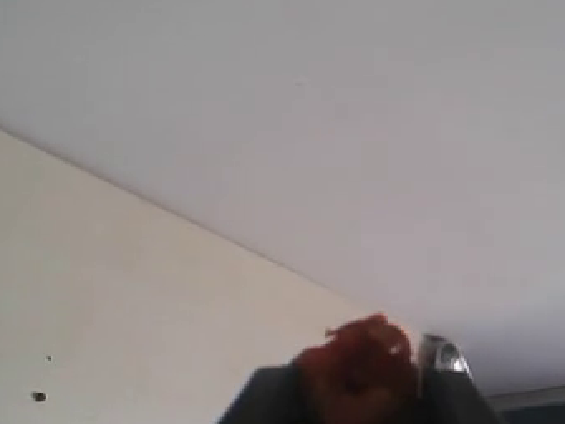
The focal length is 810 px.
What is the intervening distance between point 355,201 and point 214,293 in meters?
0.102

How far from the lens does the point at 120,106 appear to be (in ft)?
1.172

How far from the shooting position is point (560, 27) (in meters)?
0.317

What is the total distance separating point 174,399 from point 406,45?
0.227m

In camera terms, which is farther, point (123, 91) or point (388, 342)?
point (123, 91)

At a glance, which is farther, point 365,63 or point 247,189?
point 247,189

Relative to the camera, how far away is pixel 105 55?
0.320m

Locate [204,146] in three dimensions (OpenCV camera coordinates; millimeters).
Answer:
(-37, -32, 399)

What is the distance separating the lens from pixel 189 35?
310 millimetres

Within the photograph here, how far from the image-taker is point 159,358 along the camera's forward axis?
0.433 metres

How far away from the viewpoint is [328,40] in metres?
0.318

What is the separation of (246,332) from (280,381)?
41.5 cm

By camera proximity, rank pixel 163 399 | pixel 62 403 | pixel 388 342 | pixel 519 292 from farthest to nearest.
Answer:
1. pixel 519 292
2. pixel 163 399
3. pixel 62 403
4. pixel 388 342

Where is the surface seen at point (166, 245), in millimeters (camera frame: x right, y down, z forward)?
(-64, 19, 462)

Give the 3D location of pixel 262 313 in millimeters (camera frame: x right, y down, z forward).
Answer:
(-13, 68, 550)

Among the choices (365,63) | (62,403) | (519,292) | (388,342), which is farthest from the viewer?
(519,292)

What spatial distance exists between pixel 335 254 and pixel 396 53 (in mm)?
271

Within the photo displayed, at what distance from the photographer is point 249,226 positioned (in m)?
0.512

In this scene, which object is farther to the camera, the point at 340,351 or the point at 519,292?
the point at 519,292

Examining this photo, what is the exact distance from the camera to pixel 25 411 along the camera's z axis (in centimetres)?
34.3

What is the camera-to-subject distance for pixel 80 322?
1.260 ft

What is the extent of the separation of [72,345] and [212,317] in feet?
0.415

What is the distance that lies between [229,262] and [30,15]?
0.847 feet
